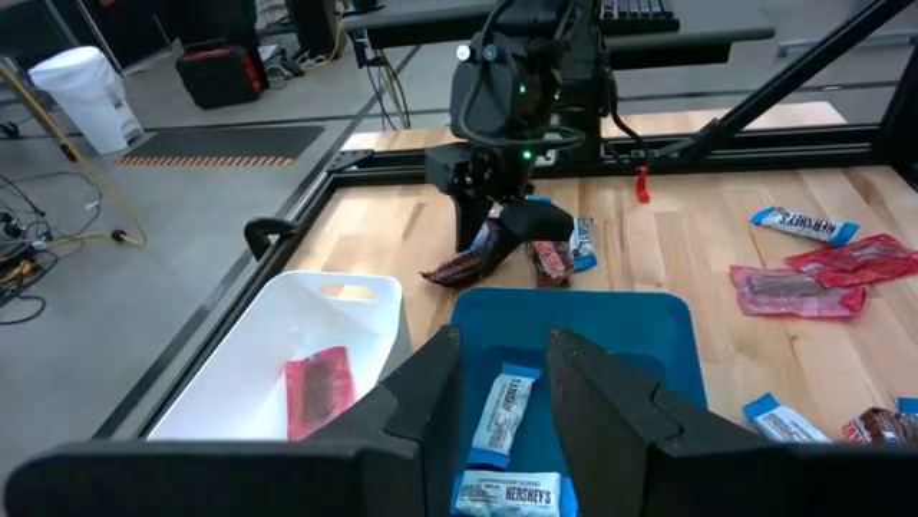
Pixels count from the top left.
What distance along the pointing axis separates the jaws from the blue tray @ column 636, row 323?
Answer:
0.250 m
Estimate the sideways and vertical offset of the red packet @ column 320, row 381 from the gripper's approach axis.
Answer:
0.142 m to the left, 0.192 m down
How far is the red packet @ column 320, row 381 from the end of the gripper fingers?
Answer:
0.358 m
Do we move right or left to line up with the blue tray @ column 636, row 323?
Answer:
right
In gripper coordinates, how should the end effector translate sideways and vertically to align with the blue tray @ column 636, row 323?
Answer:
0.133 m to the right, 0.124 m down
